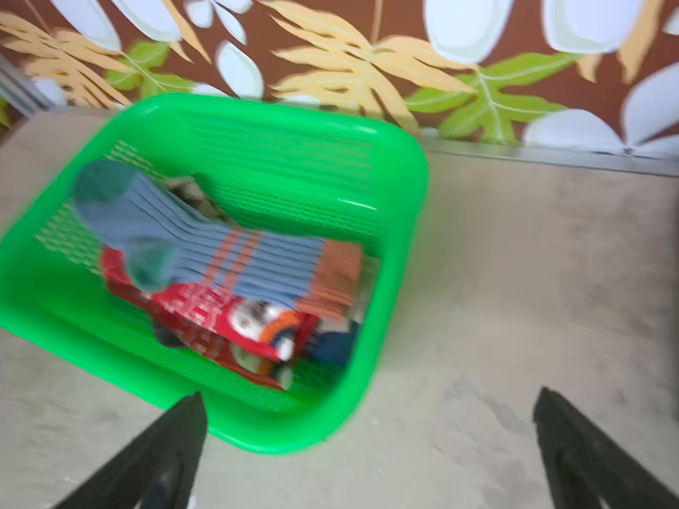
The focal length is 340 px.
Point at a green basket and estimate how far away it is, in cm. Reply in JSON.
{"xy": [306, 172], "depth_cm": 39.6}
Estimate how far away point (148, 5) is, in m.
0.418
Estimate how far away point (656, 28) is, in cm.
29.6
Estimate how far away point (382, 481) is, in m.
0.262
